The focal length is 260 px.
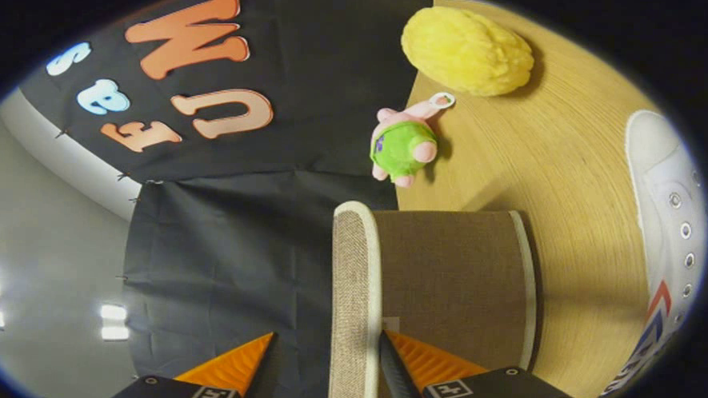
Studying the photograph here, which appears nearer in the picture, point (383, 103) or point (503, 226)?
point (503, 226)

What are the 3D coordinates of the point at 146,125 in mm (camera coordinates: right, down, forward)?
(-632, -313, 610)

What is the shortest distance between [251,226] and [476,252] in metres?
0.835

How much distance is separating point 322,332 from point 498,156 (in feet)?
2.523

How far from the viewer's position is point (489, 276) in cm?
17.3

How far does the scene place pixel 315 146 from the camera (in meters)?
0.834

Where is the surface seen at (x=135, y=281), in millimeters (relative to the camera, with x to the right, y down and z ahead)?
(-832, 320, 694)

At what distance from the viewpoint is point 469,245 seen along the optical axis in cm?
18.5

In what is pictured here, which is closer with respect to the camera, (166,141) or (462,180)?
(462,180)

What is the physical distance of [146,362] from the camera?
55.0 cm

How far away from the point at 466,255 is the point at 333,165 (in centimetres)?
79.6

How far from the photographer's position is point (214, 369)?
74 millimetres

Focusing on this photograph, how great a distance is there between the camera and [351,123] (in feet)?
2.413

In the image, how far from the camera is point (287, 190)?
962 mm

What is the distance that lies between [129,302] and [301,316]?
2.302 ft

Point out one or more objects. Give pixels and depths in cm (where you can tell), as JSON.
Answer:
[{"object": "green outfit", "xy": [404, 145], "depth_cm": 40.2}, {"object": "white shoe", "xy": [668, 217]}, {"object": "wooden table", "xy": [576, 185]}, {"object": "brown fabric storage box", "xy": [448, 281], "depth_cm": 16.9}, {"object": "yellow fuzzy ball", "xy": [466, 51]}, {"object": "black cloth wall", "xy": [224, 265], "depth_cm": 79.3}]

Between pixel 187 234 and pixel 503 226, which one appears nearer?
pixel 503 226

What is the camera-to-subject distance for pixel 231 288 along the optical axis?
0.756 m
